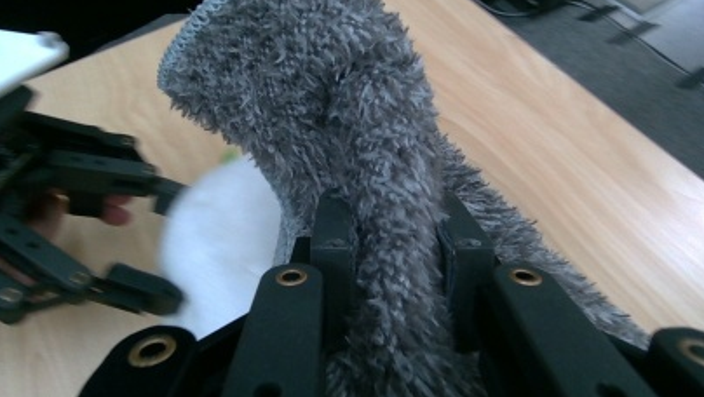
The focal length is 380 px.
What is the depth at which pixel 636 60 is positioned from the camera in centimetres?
123.6

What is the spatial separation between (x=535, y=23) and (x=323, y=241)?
154.8 cm

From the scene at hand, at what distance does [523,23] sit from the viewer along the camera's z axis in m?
1.328

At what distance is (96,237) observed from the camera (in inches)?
11.11

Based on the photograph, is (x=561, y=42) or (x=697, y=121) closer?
(x=697, y=121)

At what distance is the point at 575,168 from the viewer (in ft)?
0.991

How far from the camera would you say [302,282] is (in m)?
0.069

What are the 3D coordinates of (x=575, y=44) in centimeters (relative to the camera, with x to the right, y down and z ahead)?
(76.6, -52.7, 127.5)

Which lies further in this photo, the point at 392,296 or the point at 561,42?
the point at 561,42

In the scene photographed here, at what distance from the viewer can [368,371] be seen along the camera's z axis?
0.073 m

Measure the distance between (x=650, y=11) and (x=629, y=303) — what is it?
1598 millimetres

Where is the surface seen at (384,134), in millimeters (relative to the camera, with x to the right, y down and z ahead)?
(8, -15, 88)

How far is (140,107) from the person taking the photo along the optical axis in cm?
34.0

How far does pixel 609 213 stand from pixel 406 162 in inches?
10.58

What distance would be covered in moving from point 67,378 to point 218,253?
15.9cm

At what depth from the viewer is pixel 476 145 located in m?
0.314

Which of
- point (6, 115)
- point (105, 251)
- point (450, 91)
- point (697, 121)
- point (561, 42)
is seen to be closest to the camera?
point (6, 115)
